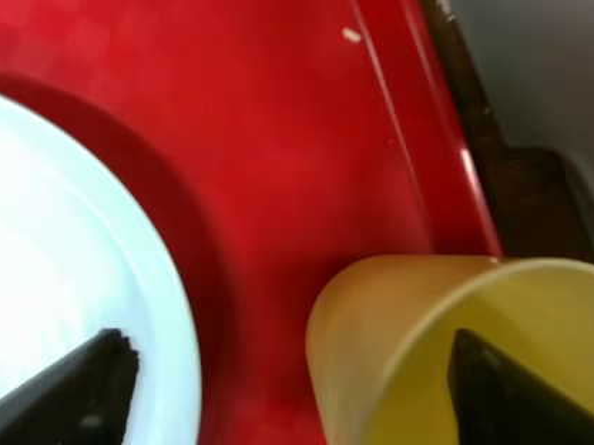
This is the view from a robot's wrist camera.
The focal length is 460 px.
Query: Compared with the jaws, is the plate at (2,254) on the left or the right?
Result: left
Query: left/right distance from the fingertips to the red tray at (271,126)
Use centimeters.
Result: left by 0.7 centimeters
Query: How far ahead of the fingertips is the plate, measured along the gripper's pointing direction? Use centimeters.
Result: roughly 4.9 centimeters
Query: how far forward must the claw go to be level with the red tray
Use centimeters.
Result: roughly 8.3 centimeters
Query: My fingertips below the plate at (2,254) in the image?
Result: yes
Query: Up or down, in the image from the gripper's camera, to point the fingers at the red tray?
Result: up
